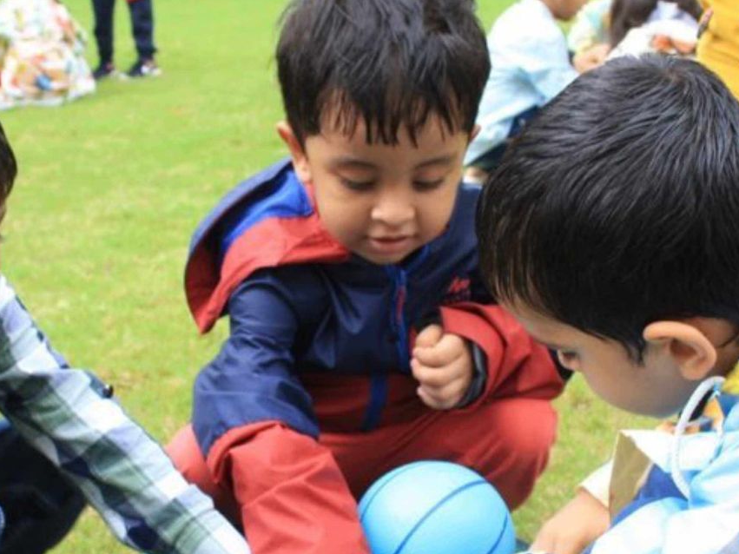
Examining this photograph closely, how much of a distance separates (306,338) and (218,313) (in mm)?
156

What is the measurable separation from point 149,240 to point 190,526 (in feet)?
9.79

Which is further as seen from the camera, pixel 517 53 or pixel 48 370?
pixel 517 53

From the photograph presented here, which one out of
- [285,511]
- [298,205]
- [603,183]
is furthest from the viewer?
[298,205]

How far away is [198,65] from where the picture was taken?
992cm

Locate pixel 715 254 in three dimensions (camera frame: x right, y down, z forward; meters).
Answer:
(0.38, -0.02, 1.53)

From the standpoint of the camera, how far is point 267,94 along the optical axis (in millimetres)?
8300

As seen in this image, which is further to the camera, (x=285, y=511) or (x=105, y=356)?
(x=105, y=356)

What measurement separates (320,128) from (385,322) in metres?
0.38

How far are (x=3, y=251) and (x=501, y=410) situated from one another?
2887 mm

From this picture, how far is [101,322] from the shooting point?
3.97 metres

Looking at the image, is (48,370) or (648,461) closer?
(648,461)

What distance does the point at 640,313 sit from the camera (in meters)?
1.56

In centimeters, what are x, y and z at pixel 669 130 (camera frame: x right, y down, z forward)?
(33, -16, 154)

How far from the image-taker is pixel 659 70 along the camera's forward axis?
1.64m

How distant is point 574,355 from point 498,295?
0.12 m

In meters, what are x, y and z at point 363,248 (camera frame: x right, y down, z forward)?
(-0.01, -0.04, 2.18)

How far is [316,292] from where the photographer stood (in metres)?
2.27

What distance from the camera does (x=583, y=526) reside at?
1921 mm

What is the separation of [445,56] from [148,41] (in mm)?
7726

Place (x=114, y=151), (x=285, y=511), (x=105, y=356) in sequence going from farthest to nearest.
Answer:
(x=114, y=151), (x=105, y=356), (x=285, y=511)

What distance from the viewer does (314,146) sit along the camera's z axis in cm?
216

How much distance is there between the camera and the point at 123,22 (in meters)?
13.9
